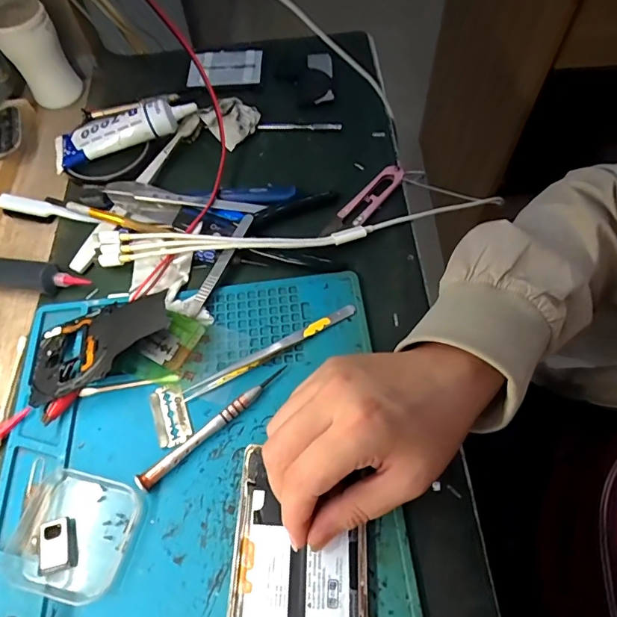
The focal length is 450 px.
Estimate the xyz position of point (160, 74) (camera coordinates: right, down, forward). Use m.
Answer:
(-0.159, -0.253, 0.482)

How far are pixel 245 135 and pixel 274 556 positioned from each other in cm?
35.5

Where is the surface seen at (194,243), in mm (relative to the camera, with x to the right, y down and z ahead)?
(-89, -51, 348)

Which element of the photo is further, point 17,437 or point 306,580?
point 17,437

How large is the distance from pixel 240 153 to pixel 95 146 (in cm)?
12.9

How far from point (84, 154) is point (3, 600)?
0.339 metres

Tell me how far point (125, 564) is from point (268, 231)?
0.244 metres

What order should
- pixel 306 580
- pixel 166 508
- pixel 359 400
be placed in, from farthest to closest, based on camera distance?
pixel 166 508
pixel 306 580
pixel 359 400

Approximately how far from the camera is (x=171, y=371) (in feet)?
1.027

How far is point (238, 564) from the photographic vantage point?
25.2 cm

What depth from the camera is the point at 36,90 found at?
457 millimetres

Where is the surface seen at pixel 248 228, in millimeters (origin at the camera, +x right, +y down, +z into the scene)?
(-48, -63, 356)

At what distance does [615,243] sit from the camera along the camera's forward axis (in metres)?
0.323

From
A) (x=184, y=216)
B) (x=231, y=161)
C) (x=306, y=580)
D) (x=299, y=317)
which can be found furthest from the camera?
(x=231, y=161)

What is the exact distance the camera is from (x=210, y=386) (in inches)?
12.17

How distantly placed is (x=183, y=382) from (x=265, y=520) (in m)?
0.108

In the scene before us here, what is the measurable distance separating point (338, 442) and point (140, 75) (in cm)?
45.4

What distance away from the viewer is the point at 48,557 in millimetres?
257

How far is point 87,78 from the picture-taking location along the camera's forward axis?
0.490 meters

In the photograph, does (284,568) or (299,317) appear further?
(299,317)

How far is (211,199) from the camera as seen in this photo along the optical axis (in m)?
0.379

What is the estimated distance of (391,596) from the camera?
0.806 ft

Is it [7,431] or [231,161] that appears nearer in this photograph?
[7,431]
